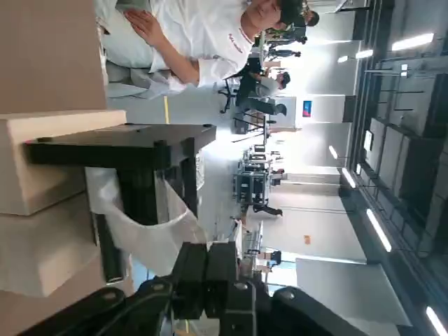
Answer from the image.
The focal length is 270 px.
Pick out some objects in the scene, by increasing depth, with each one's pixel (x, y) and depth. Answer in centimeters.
1. black plastic stand: [137, 152]; 24.1 cm
2. beige foam block: [26, 188]; 27.1 cm
3. beige foam block: [40, 251]; 29.1 cm
4. black office chair: [248, 103]; 463.9 cm
5. black office chair: [228, 93]; 469.9 cm
6. wall-mounted screen: [307, 105]; 619.3 cm

